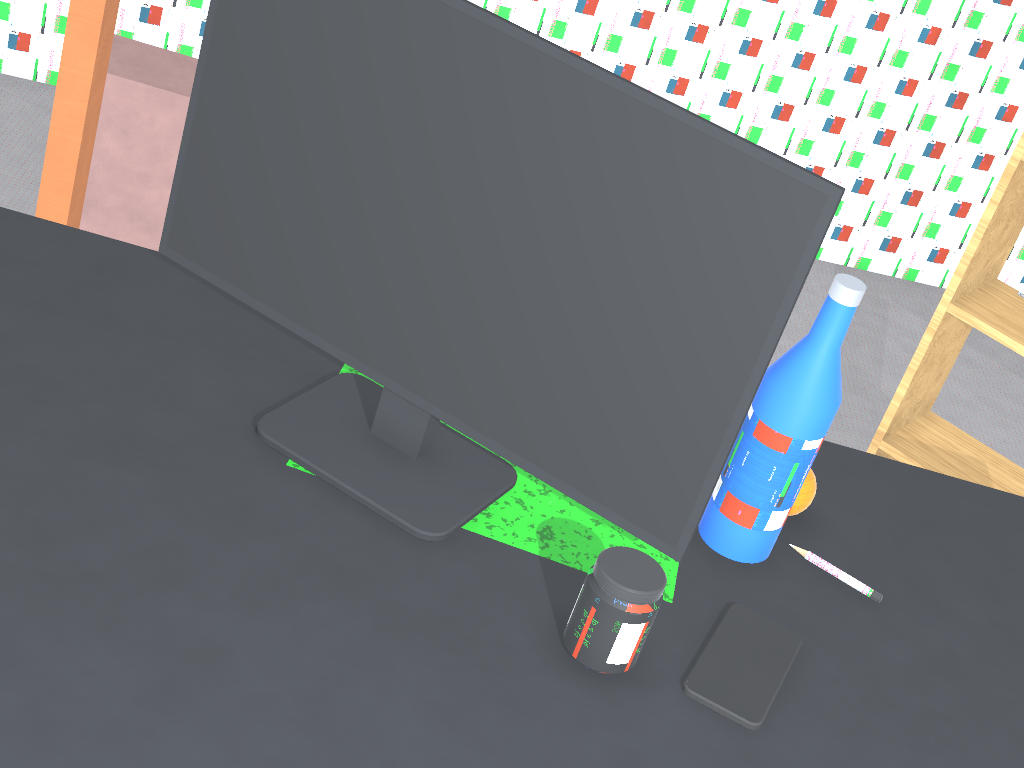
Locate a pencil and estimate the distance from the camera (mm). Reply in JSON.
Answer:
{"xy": [839, 574], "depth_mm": 1663}

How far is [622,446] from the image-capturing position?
1473mm

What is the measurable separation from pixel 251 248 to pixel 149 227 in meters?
1.654

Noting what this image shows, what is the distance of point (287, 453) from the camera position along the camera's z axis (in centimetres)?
156.3

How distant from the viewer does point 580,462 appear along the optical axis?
150.1 centimetres

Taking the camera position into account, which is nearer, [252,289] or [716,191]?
[716,191]

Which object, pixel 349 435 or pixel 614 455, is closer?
pixel 614 455

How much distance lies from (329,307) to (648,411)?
33.5 cm

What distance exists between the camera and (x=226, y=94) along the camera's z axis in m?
1.563

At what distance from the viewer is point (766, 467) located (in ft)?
5.204

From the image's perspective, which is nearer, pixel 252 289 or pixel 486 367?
pixel 486 367

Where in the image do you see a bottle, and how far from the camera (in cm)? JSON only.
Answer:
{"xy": [781, 435], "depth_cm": 156.7}

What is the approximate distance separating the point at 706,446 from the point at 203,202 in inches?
21.65

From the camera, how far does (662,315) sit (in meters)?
1.410

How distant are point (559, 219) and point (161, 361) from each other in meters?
0.453

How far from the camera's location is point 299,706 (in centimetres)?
130.0

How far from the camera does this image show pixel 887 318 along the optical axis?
14.919ft

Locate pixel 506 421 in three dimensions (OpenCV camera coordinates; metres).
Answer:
(-0.005, 0.034, 1.526)

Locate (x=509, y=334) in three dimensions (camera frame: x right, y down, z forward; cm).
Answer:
(-0.2, -4.4, 149.3)
